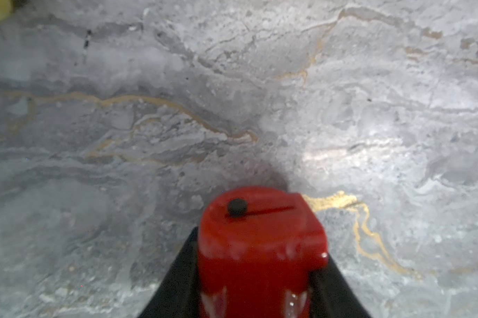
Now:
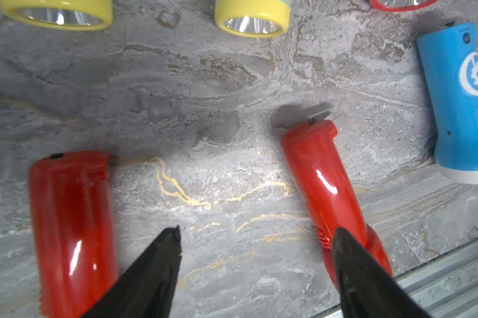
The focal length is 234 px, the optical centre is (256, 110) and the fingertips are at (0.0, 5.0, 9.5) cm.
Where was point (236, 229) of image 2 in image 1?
[451, 311]
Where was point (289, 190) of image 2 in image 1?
out of view
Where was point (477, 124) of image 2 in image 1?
out of view
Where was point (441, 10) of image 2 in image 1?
out of view
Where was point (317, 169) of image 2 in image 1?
out of view
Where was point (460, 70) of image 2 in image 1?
out of view
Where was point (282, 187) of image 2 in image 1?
out of view
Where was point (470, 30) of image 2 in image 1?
out of view
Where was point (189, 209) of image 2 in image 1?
[390, 279]
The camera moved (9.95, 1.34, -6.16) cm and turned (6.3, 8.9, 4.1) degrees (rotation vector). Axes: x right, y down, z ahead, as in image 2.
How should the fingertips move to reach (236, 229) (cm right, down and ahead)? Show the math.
Match in image 1: (451, 311)
Lens distortion: small
Without the rotation = (451, 311) rotated by (-6.3, -8.9, -4.1) degrees = (425, 319)
Disparity in x = 425 − 236 = 189 px
Pixels from centre = 425 − 256 = 169 px
Depth = (focal length × move right − pixels from centre × move ahead) ÷ disparity = (234 × 9.95 − 169 × (-6.16)) ÷ 189 = (2328.3 − (-1041.04)) ÷ 189 = 3369.34 ÷ 189 = 17.8 cm
Right of the camera ≈ -1.5 cm
Down from the camera ≈ 8.6 cm
Offset = (right, down, depth) − fingertips = (-1.5, 8.6, 17.8) − (0.0, 5.0, 9.5) = (-1.5, 3.6, 8.3) cm
Would the fingertips close on that exact spot? no
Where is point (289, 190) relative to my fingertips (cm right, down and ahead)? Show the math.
Match in image 1: out of view, so can't triangulate
Depth by eye ≈ 18.7 cm
Right of the camera ≈ 2.6 cm
Down from the camera ≈ 6.1 cm
Offset = (right, down, depth) − fingertips = (2.6, 6.1, 18.7) − (0.0, 5.0, 9.5) = (2.6, 1.1, 9.2) cm
Would the fingertips close on that exact spot? no
